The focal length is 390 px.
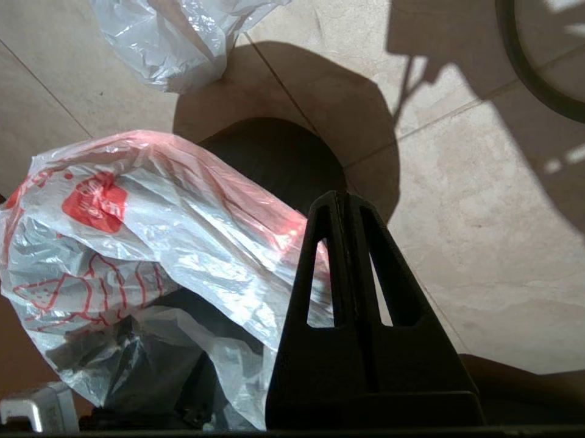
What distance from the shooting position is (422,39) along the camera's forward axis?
0.362 m

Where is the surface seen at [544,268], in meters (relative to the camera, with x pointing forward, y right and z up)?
(0.464, 0.310, -0.061)

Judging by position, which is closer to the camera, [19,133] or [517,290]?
[517,290]

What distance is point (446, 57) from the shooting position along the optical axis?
1.191 ft

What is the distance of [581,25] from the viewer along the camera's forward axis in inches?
12.26

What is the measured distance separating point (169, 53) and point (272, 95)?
0.411 ft

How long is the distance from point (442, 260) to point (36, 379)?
2.378ft

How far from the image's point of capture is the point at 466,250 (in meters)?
0.486

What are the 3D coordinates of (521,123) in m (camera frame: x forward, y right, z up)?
(0.376, 0.227, 0.095)

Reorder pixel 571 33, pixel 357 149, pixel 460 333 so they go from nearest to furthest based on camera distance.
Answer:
1. pixel 571 33
2. pixel 357 149
3. pixel 460 333

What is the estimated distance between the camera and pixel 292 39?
40.2 cm

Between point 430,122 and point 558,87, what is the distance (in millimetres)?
117

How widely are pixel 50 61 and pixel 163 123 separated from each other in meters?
0.177

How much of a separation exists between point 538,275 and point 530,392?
0.254 m

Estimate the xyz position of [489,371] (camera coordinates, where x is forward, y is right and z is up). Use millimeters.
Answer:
(607, 314, -245)

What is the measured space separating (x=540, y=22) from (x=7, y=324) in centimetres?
88.8

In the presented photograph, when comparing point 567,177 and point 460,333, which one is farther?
point 460,333

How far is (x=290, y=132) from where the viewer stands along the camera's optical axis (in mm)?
454

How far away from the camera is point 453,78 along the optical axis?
1.220 ft

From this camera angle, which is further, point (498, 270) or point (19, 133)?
point (19, 133)

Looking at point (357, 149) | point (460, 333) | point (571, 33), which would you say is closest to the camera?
point (571, 33)

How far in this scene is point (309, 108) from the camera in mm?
443

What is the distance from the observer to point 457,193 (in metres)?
0.445
